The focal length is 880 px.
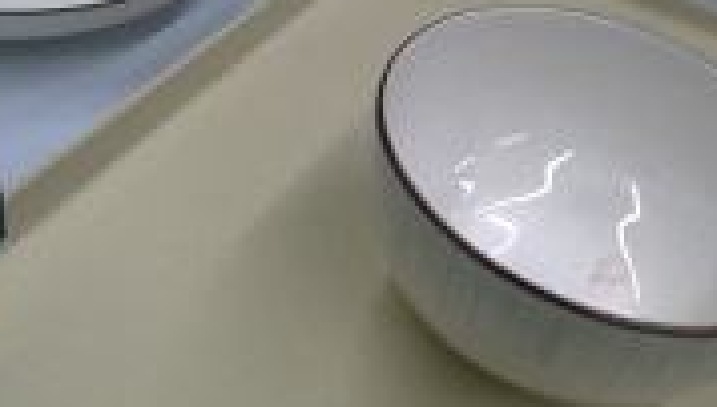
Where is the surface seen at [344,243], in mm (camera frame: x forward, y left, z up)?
(265, 4, -11)

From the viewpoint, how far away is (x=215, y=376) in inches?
8.91

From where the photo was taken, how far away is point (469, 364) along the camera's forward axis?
24.2 cm

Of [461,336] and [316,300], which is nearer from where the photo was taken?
[461,336]

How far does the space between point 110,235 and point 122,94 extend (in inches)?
2.62

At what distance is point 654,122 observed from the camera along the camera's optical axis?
9.97 inches

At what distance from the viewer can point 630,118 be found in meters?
0.256

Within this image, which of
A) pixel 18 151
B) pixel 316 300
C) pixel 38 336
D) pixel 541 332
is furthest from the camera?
pixel 18 151

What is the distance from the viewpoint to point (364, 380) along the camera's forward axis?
0.233 meters

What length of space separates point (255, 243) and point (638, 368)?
116 millimetres

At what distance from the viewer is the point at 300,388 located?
8.99 inches

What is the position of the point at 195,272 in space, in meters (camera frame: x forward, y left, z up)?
(0.248, 0.045, -0.018)

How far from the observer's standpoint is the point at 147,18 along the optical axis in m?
0.329

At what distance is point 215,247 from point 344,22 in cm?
12.9

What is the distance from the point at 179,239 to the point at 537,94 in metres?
0.114

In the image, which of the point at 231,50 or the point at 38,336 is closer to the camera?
the point at 38,336

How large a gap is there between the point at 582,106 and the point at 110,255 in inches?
5.63

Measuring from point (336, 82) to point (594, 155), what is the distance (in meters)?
0.103

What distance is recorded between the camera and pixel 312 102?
30.8 cm

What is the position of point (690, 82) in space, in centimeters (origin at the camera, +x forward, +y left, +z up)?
(25.0, -9.6, 3.5)

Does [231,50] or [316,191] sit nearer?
[316,191]

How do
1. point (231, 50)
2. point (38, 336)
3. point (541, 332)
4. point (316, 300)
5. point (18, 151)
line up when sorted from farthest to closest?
point (231, 50) > point (18, 151) > point (316, 300) > point (38, 336) > point (541, 332)

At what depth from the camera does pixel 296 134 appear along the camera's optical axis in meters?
0.294
